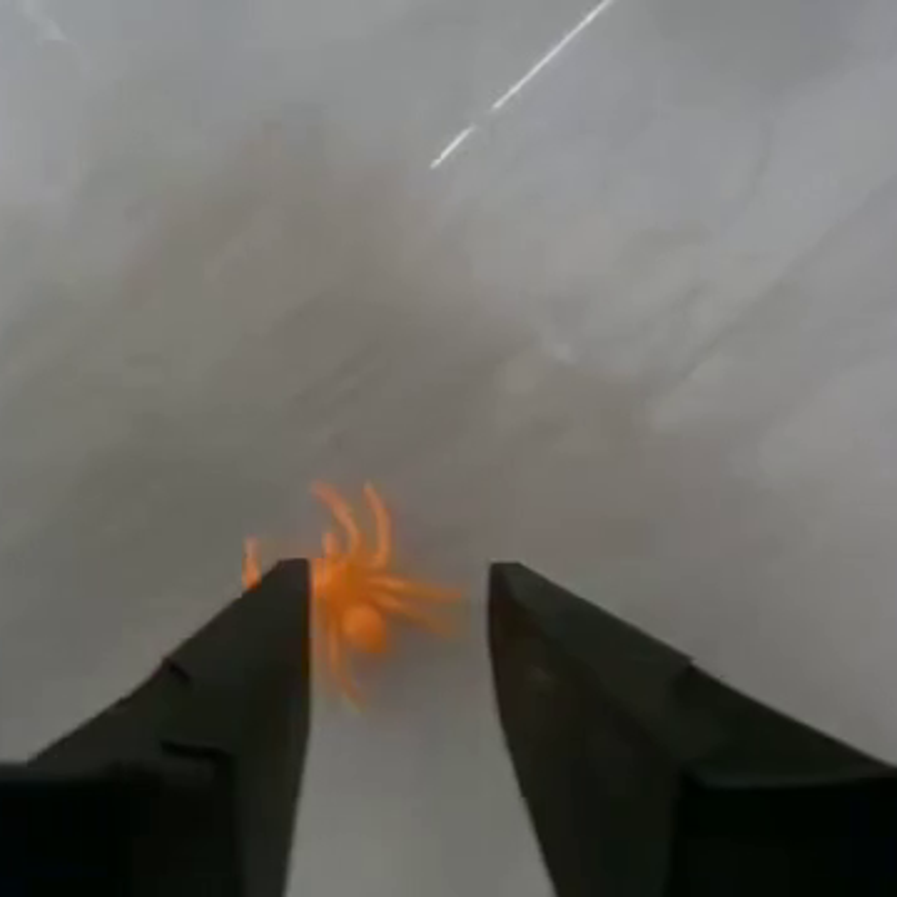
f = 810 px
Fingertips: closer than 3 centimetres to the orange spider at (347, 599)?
Yes
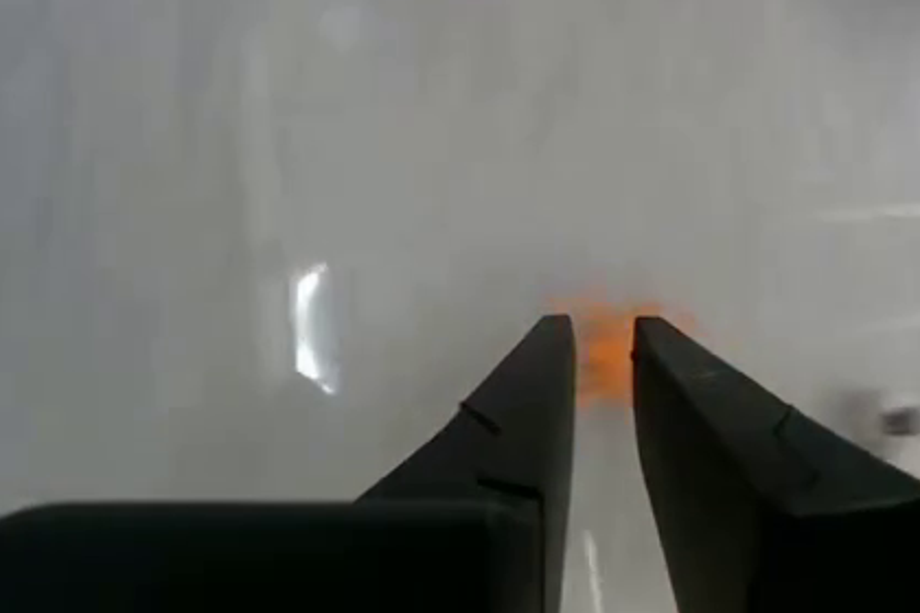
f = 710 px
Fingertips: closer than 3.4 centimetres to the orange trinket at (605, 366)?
No
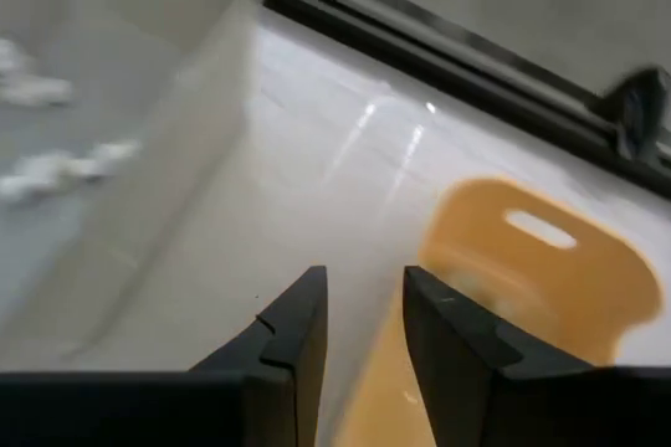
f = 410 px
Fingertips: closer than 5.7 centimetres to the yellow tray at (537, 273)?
No
